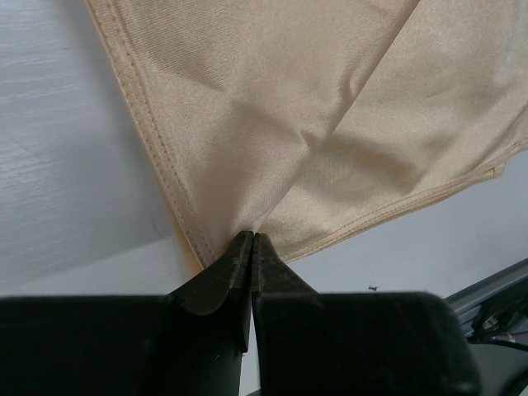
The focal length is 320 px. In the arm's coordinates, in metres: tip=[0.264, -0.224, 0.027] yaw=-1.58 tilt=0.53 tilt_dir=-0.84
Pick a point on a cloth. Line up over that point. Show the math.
Cloth: pixel (305, 123)
Going straight down, the gripper lands at: (246, 227)
Gap right in the image ≈ 0.031 m
Gap up in the image ≈ 0.046 m
Image right, in the arm's axes = (cos(yaw), sin(yaw)) = (cos(-1.58), sin(-1.58)) = (-0.009, -1.000)
Image up, in the arm's axes = (-sin(yaw), cos(yaw)) = (1.000, -0.009)
Move = gap right × image right + gap up × image up = 0.031 × (-0.009, -1.000) + 0.046 × (1.000, -0.009) = (0.046, -0.031) m
Goal = tip + move = (0.264, -0.224) + (0.046, -0.031) = (0.310, -0.255) m
Length of the move = √(0.046² + (-0.031)²) = 0.055 m
Lined up before the move (within 0.02 m)? 0.055 ≥ 0.02, so no
